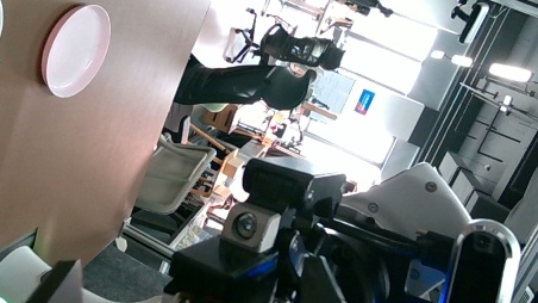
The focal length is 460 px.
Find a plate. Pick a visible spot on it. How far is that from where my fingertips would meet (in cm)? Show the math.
Where the fingertips would meet: pixel (194, 275), depth ≈ 16.4 cm
Plate: pixel (80, 36), depth ≈ 88.1 cm
Ahead = object depth − fingertip depth = 88.1 − 16.4 = 71.7 cm
Right of the fingertips ≈ -26.3 cm
Down from the fingertips ≈ -18.5 cm
Total distance = √(ahead² + right² + down²) = √(71.7² + (-26.3)² + (-18.5)²) = 78.6 cm
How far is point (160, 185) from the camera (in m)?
2.010
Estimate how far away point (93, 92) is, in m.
1.039
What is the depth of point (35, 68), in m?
0.801
